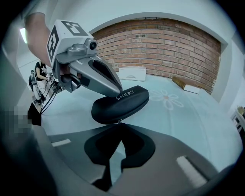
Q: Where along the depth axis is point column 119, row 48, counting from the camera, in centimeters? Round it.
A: The estimated depth of point column 119, row 48 from the camera is 63 centimeters.
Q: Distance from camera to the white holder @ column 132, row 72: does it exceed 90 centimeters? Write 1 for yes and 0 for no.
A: 0
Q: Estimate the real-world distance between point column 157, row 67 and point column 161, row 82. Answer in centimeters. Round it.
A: The direct distance between point column 157, row 67 and point column 161, row 82 works out to 30 centimeters.
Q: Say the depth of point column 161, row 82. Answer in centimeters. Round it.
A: The camera sees point column 161, row 82 at a depth of 40 centimeters.
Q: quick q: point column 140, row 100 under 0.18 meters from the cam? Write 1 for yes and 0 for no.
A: 1
